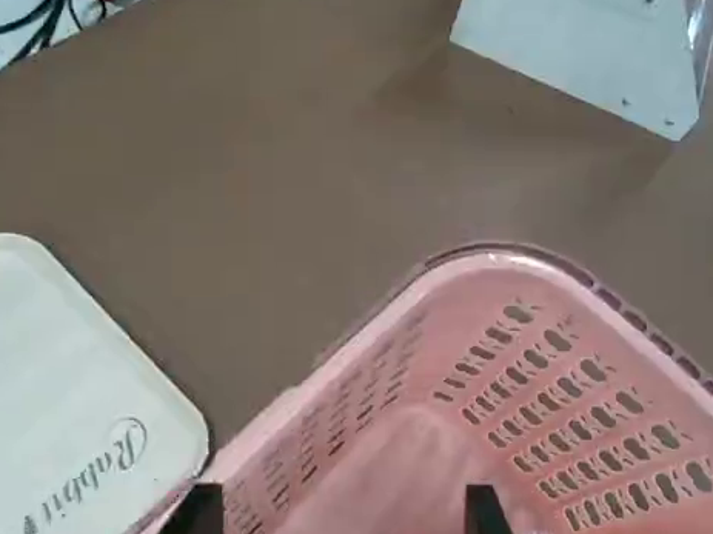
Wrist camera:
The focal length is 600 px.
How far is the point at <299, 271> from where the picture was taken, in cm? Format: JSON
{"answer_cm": 44}

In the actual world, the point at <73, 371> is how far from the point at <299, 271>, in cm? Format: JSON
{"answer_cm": 16}

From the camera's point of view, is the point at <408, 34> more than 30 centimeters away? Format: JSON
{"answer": true}

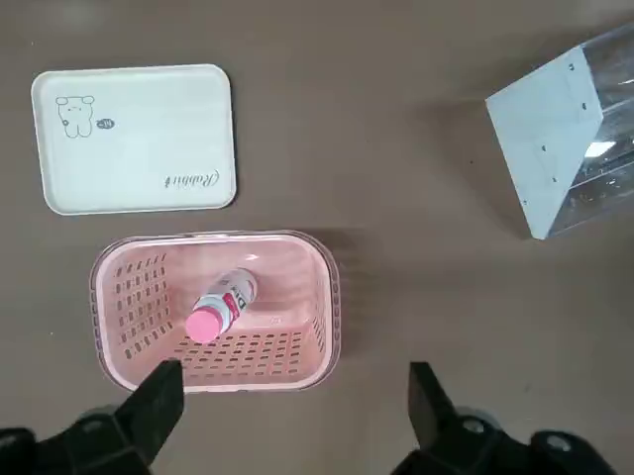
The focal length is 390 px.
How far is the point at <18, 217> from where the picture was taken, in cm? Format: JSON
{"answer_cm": 62}

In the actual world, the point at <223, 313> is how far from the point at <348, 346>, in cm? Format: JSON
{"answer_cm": 27}

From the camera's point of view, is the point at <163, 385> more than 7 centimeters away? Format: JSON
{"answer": true}

